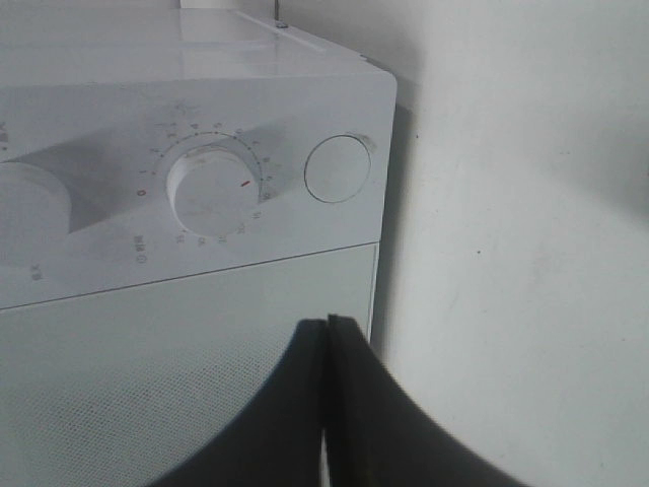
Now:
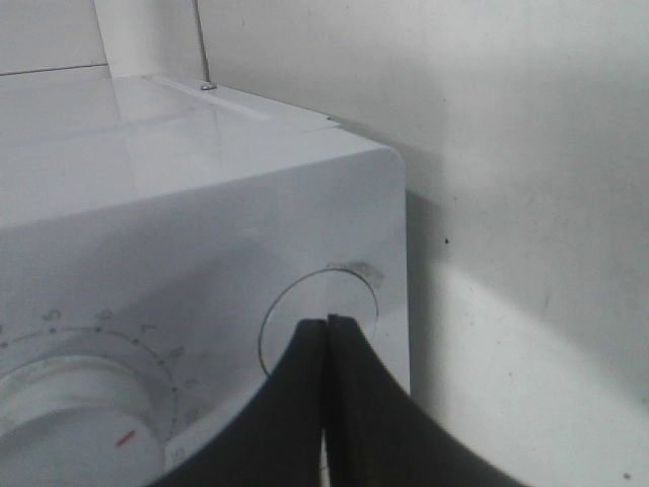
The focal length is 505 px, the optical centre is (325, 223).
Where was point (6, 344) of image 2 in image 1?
[197, 134]
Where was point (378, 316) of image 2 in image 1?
[370, 169]
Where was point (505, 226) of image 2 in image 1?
[443, 123]
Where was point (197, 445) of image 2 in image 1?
[268, 211]
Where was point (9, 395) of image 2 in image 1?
[200, 153]
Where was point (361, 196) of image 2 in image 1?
[370, 98]
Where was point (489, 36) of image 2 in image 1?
[448, 19]
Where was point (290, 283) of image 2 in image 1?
[325, 138]
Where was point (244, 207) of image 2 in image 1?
[309, 91]
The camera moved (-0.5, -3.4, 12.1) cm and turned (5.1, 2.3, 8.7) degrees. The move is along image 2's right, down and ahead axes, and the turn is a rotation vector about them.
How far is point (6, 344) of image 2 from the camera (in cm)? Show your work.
Same point in image 1: (197, 134)
Lens distortion: small
Without the rotation = (197, 134) rotated by (-5.1, -2.3, -8.7) degrees = (168, 201)
Disparity in x = 168 - 6 = 162 px
Pixels from centre = 168 - 325 = -157 px
Depth = (focal length × move right - pixels from centre × move ahead) / disparity = (505 × (-0.5) - (-157) × 12.1) / 162 = (-252.5 - (-1899.7)) / 162 = 1647.2 / 162 = 10.2 cm
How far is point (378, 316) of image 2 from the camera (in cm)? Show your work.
Same point in image 1: (370, 169)
Lens distortion: small
Without the rotation = (370, 169) rotated by (-5.1, -2.3, -8.7) degrees = (344, 209)
Disparity in y = 209 - 316 = -107 px
Pixels from centre = 209 - 223 = -14 px
Depth = (focal length × move down - pixels from centre × move ahead) / disparity = (505 × (-3.4) - (-14) × 12.1) / (-107) = (-1717 - (-169.4)) / (-107) = -1547.6 / (-107) = 14.5 cm
